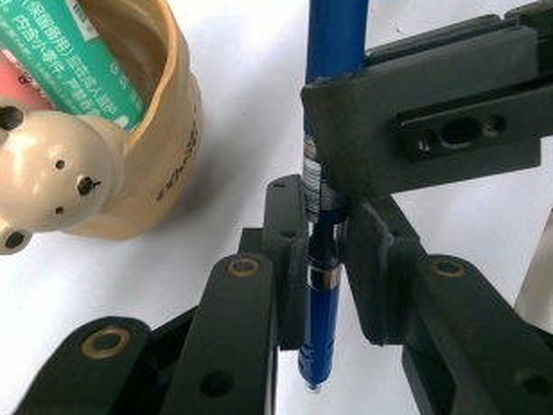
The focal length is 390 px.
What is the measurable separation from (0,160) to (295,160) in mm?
131

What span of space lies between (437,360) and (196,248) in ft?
0.434

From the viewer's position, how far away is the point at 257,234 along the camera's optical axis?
0.319 feet

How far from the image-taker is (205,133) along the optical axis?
0.624ft

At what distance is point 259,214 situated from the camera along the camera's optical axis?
0.621 feet

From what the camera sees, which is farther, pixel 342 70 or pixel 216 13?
pixel 216 13

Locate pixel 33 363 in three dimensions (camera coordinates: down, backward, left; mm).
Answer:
(68, -173, 105)

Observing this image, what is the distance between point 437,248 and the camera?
7.78 inches

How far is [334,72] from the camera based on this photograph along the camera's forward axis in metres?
0.069

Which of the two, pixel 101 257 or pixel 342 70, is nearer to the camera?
pixel 342 70

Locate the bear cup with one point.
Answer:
[96,169]

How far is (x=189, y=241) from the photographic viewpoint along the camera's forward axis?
185 millimetres

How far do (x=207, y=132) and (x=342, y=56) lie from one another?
5.14 inches

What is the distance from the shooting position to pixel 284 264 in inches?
3.20

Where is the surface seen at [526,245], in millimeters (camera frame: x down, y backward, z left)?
(21, -205, -137)

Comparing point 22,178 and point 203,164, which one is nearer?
point 22,178

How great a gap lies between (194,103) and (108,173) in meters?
0.065

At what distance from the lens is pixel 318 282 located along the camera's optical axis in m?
0.116
